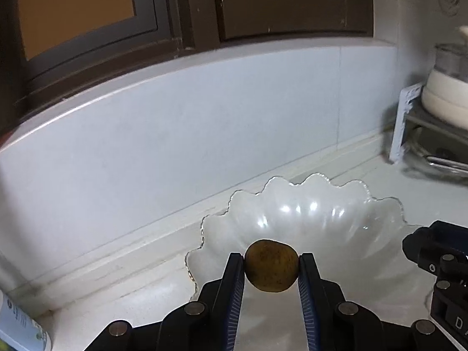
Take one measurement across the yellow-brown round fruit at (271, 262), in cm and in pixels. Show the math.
Actual span ≈ 2.4 cm
Opposite edges: (270, 292), (273, 240)
Apparent span = √((273 − 270)² + (292 − 240)²) = 52 px
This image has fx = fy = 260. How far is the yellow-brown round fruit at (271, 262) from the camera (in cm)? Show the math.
Depth = focal length × actual span ÷ apparent span = 260 × 2.4 ÷ 52 = 12.0 cm
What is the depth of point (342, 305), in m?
0.078
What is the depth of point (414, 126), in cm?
51.3
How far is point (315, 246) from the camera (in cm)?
34.8
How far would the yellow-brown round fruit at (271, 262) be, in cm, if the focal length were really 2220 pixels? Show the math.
Depth = focal length × actual span ÷ apparent span = 2220 × 2.4 ÷ 52 = 102.5 cm
